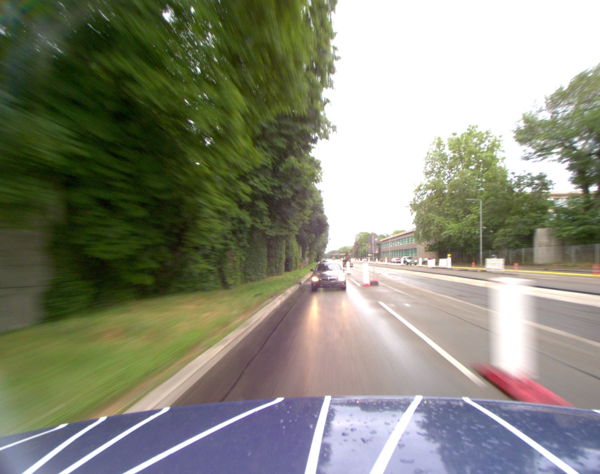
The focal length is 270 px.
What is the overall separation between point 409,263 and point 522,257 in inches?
669

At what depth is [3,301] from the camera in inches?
291

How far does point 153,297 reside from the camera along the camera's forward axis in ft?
39.0

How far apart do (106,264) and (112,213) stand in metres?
1.48

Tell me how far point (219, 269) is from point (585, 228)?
35.1 meters

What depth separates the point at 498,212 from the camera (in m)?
41.0

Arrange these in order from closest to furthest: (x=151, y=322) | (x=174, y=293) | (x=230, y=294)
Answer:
(x=151, y=322) → (x=230, y=294) → (x=174, y=293)

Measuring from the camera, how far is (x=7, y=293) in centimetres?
745

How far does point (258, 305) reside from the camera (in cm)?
851

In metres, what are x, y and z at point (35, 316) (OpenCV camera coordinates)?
(-6.77, 2.09, 7.59)

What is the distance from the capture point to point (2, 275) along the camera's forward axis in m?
7.45

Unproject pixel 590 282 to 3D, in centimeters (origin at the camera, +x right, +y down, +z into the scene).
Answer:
(1540, 238, 1250)

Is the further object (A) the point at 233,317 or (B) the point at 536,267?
(B) the point at 536,267

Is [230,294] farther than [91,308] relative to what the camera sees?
Yes

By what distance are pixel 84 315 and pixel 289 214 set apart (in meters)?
14.7

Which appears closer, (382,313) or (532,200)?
(382,313)

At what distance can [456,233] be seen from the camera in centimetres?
4311

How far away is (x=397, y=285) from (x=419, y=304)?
6937mm

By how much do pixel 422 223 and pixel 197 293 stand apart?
56.1m

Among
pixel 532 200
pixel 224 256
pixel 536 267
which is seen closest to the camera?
pixel 224 256

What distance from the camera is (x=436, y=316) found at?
7325 mm

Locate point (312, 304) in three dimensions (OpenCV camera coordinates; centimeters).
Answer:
(51, 259, 1013)

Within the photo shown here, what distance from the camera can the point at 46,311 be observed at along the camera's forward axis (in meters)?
7.32
